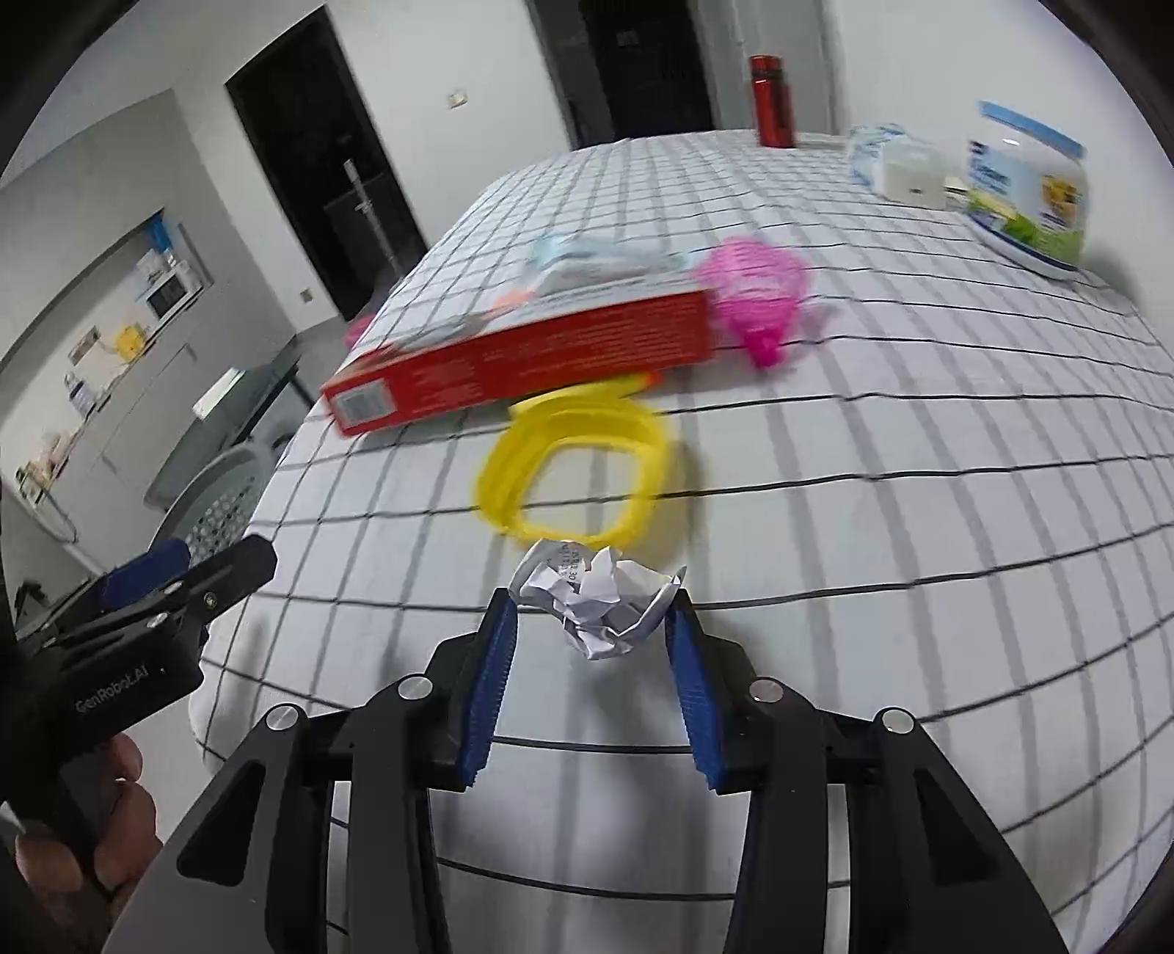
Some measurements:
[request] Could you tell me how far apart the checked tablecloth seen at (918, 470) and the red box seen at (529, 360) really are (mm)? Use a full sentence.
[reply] The 3D distance between the checked tablecloth seen at (918, 470) and the red box seen at (529, 360) comes to 179 mm.
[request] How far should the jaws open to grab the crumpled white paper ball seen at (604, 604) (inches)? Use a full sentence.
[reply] The width of the crumpled white paper ball seen at (604, 604) is 1.6 in.
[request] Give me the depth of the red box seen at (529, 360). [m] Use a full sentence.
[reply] Seen from the camera, the red box seen at (529, 360) lies at a depth of 0.202 m.
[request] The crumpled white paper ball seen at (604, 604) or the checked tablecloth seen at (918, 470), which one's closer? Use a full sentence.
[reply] Of the checked tablecloth seen at (918, 470) and the crumpled white paper ball seen at (604, 604), the shallower in depth is the crumpled white paper ball.
